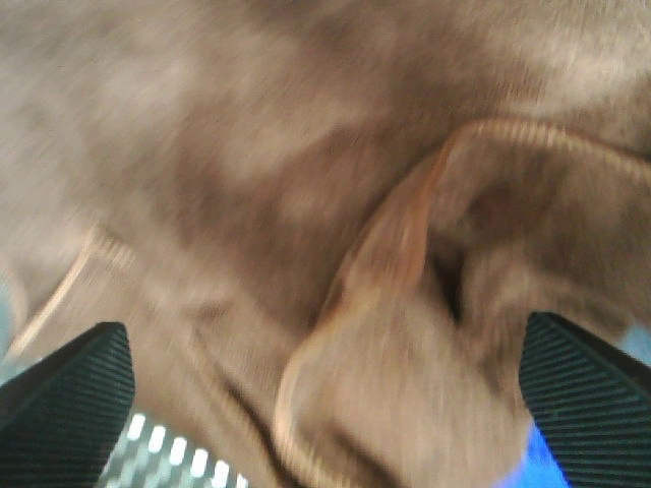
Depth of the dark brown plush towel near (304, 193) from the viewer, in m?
0.167 metres

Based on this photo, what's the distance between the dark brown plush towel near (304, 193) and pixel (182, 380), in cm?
9.6 centimetres

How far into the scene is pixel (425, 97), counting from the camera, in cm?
14.8 centimetres

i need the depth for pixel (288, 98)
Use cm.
15.8 centimetres

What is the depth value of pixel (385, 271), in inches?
6.1 inches

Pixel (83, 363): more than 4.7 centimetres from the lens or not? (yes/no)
Yes

